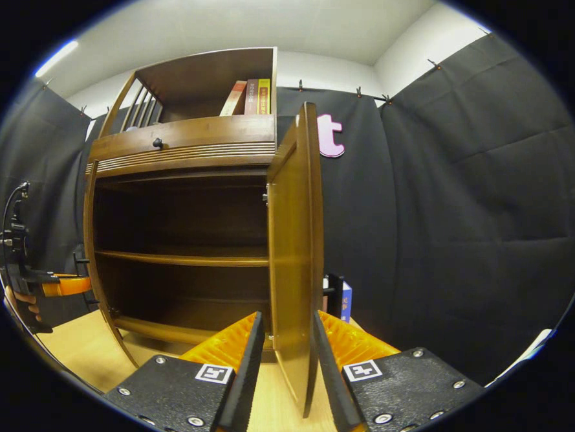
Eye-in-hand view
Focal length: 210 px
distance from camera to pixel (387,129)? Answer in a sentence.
The distance between the camera and pixel (387,129) comes out to 1.102 m.
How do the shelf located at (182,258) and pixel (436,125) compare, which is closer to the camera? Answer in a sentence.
The shelf located at (182,258) and pixel (436,125) differ in depth, and the closer of them is the shelf located at (182,258).
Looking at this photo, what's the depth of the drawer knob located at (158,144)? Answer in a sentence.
The distance between the camera and the drawer knob located at (158,144) comes out to 0.420 m.
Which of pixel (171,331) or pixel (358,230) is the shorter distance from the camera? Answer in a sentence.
Depth-wise, of pixel (171,331) and pixel (358,230), the nearer is pixel (171,331).
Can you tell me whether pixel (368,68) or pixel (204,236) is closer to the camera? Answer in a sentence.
In this photo, of pixel (368,68) and pixel (204,236), the one closer to the camera is pixel (204,236).
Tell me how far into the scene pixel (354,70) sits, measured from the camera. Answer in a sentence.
Along the camera's viewing axis, pixel (354,70) is 1.758 m out.
